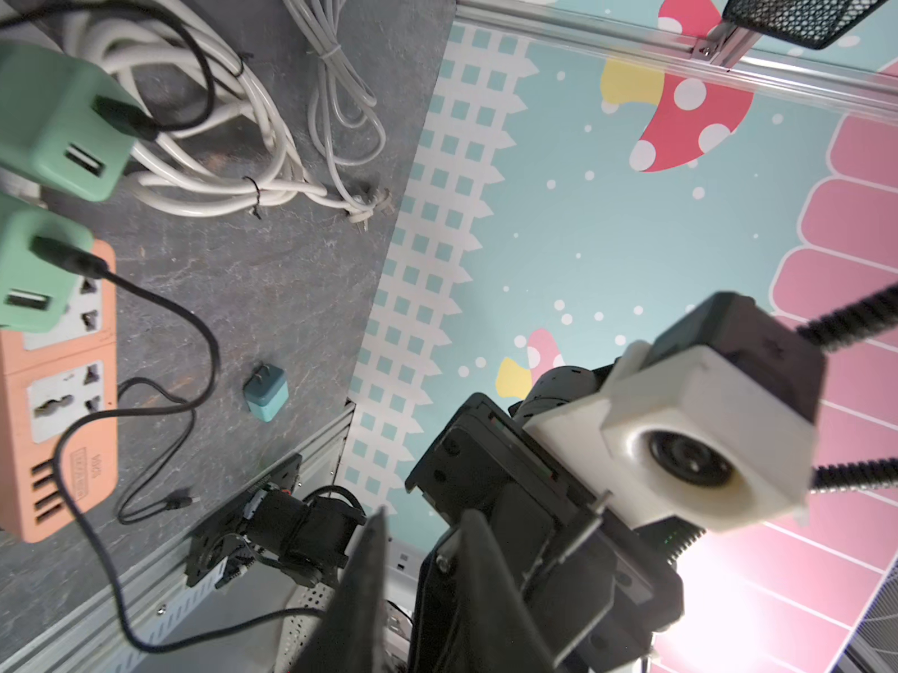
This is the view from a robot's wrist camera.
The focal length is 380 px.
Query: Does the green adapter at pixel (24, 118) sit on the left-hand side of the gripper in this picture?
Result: yep
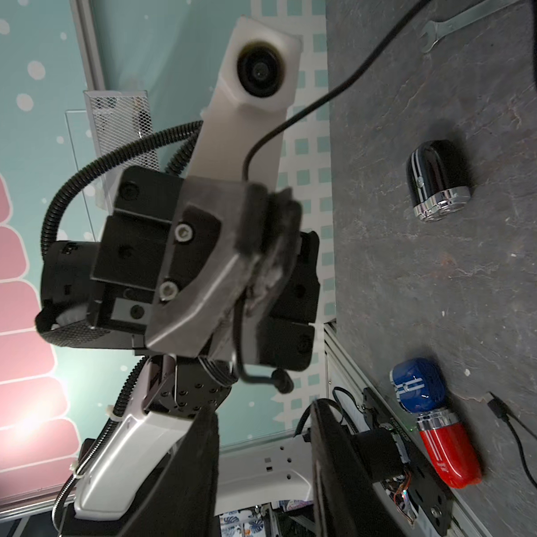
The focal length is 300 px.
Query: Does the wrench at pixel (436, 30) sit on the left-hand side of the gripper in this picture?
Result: nope
